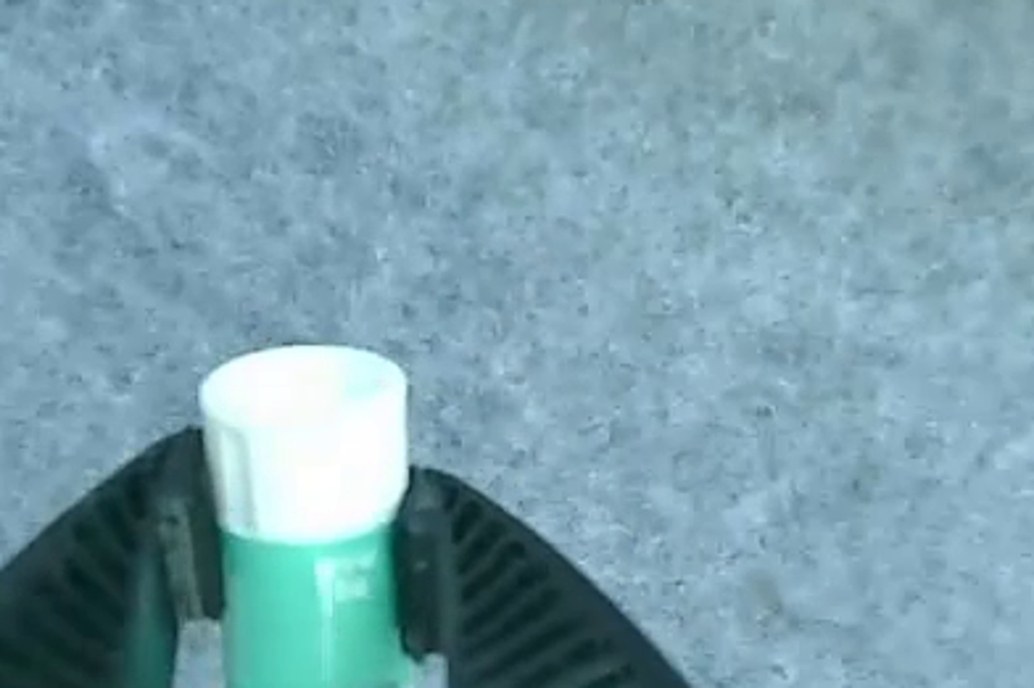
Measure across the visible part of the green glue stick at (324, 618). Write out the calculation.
Physical span ≈ 1.8 cm
Edges: (223, 621), (400, 616)
Apparent span = √((400 − 223)² + (621 − 616)²) = 177 px
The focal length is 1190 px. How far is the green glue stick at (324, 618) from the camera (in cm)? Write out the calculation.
Distance from the camera = focal length × physical span / apparent span = 1190 × 1.8 / 177 = 12.1 cm
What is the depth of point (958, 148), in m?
0.193
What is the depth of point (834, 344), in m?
0.199
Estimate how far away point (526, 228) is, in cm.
19.2
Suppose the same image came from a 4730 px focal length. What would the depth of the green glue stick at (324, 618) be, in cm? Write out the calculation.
Distance from the camera = focal length × physical span / apparent span = 4730 × 1.8 / 177 = 48.1 cm
